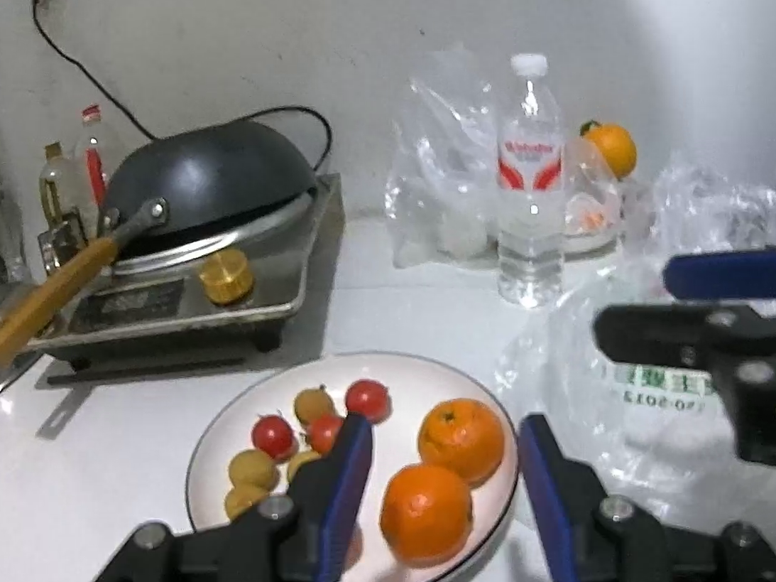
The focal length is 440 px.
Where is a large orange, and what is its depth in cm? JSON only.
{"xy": [462, 433], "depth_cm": 20.2}
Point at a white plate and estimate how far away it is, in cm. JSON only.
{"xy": [418, 385], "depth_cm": 27.3}
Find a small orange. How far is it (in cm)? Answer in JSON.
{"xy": [427, 507], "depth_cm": 16.3}
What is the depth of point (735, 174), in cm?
72.6
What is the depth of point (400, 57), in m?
0.594
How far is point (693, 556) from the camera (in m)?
0.064
